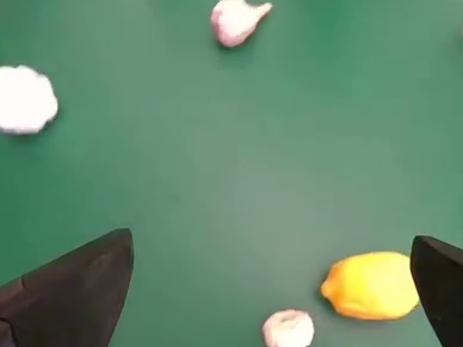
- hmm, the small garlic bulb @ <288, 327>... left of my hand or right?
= right
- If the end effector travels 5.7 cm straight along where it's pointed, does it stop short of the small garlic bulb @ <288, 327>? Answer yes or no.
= Yes.
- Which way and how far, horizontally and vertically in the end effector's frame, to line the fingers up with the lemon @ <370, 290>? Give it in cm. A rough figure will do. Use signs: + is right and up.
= [8, -10]
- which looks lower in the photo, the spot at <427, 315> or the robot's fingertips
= The spot at <427, 315>.
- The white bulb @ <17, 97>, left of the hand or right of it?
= left
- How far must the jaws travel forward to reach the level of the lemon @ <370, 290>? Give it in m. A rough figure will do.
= 0.12
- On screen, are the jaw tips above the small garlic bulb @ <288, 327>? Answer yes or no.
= Yes.
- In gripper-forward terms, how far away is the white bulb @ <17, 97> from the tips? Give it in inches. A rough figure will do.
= 9
